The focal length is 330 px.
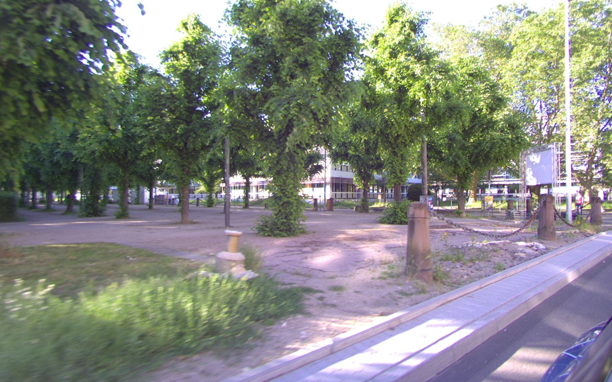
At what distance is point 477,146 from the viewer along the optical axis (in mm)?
18958

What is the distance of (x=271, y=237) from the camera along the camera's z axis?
10.2 meters

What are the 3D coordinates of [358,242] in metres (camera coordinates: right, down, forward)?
(1.36, 1.28, 8.66)

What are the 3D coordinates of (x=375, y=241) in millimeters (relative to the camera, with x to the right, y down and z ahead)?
(1811, 1272, 8654)

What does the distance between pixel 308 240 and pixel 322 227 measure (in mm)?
3642

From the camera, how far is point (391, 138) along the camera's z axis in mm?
15366

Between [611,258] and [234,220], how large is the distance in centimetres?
1404

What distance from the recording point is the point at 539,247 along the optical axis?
767 centimetres

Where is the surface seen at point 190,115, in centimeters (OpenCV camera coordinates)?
(-524, -332, 1502)

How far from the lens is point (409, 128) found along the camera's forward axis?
52.9ft

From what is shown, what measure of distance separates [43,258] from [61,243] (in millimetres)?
2498

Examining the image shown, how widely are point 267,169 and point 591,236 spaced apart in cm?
986

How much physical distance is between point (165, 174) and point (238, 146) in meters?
10.3

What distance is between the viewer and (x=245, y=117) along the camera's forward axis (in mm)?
11414

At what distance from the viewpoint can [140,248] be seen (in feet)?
25.9

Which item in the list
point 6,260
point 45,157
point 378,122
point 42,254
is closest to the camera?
point 6,260

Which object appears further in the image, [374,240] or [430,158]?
[430,158]

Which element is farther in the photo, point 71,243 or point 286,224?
point 286,224

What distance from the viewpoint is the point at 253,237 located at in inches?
400

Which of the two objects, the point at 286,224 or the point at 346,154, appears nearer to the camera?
the point at 286,224

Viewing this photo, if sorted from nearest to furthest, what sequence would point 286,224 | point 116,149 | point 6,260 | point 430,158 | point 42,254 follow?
point 6,260 → point 42,254 → point 286,224 → point 116,149 → point 430,158

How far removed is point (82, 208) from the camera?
2296 cm

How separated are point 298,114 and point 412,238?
4359 mm
